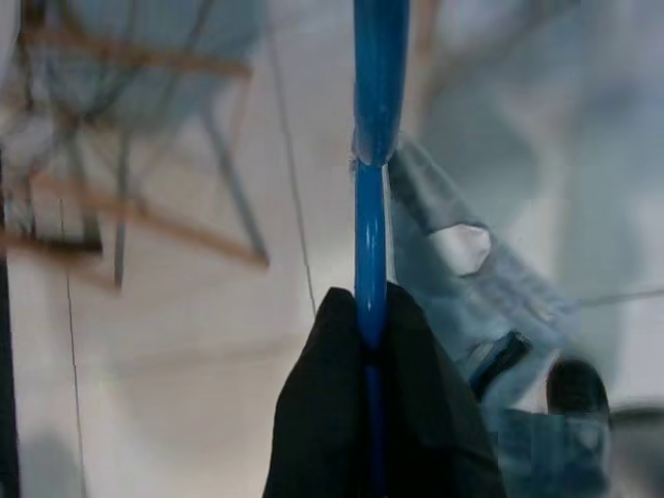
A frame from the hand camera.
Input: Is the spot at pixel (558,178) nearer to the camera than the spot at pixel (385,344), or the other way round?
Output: The spot at pixel (385,344), I think.
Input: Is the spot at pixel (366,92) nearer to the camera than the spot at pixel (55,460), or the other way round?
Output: The spot at pixel (366,92), I think.
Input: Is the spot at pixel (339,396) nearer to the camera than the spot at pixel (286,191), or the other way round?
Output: The spot at pixel (339,396), I think.
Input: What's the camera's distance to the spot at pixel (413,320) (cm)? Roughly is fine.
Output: Somewhere near 8 cm.
